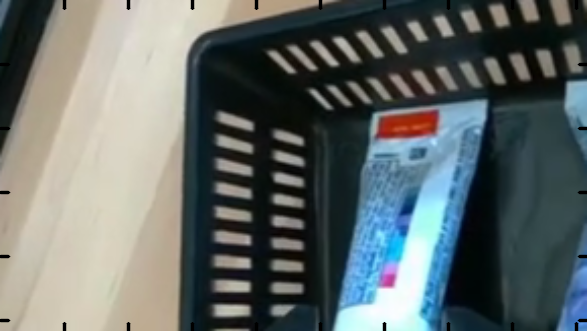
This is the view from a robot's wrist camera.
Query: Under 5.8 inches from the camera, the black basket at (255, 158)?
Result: No
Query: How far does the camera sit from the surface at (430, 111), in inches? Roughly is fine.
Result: 8 inches
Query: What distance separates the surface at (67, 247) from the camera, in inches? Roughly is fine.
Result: 11 inches
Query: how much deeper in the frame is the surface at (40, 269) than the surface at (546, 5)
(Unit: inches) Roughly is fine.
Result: 5 inches
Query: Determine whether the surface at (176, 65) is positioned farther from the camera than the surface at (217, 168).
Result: Yes
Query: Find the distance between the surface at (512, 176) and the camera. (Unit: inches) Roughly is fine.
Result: 7 inches
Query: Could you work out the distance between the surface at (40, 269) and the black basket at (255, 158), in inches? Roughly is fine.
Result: 5 inches
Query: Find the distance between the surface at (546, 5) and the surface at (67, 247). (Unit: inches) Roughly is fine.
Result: 8 inches
